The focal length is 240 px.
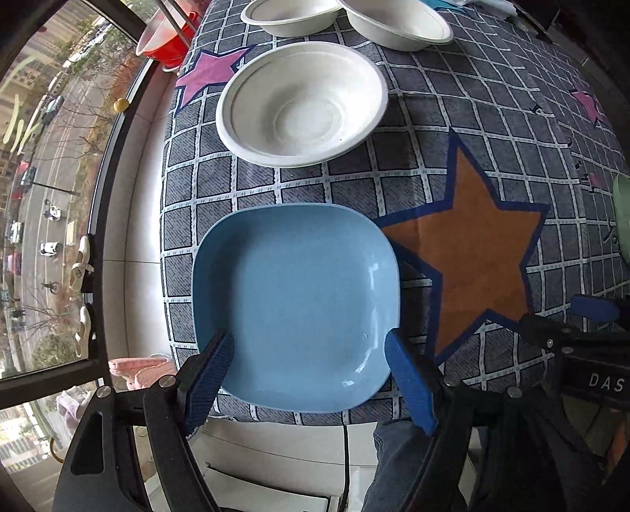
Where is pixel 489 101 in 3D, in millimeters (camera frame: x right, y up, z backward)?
(177, 166, -149)

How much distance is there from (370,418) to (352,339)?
6.9 cm

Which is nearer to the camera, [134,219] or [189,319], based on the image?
[189,319]

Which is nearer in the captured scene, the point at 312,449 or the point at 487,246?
the point at 487,246

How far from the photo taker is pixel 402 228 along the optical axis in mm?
164

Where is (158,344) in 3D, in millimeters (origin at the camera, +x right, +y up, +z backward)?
(-612, -301, -800)

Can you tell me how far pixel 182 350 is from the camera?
0.607 ft

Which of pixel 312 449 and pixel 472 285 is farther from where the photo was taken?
pixel 312 449

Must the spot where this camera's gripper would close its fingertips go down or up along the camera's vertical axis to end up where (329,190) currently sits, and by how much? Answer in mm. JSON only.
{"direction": "up", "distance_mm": 91}

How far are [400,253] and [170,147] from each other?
22.9cm

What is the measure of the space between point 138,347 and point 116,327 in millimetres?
137

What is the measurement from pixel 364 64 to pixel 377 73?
0.59 inches

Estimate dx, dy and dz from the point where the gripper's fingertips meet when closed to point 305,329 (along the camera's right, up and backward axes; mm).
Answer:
(-4, -7, -33)

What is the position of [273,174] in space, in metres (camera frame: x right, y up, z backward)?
(-0.029, 0.072, -0.176)

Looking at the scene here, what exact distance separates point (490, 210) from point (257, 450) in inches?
38.32

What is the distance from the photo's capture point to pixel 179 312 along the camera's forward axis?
0.608 feet

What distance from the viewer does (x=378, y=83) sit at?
0.126 metres

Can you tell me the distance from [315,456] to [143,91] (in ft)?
5.611

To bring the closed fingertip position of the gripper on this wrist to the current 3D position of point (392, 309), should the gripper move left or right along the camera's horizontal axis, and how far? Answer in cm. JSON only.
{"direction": "right", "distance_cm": 5.0}

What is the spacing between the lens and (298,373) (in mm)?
162

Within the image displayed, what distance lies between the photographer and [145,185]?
0.823 metres

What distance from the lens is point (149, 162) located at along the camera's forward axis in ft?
2.706

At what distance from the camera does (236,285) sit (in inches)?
6.69

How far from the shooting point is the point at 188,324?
7.25 inches

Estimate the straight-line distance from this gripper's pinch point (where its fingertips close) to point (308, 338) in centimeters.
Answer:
3.5
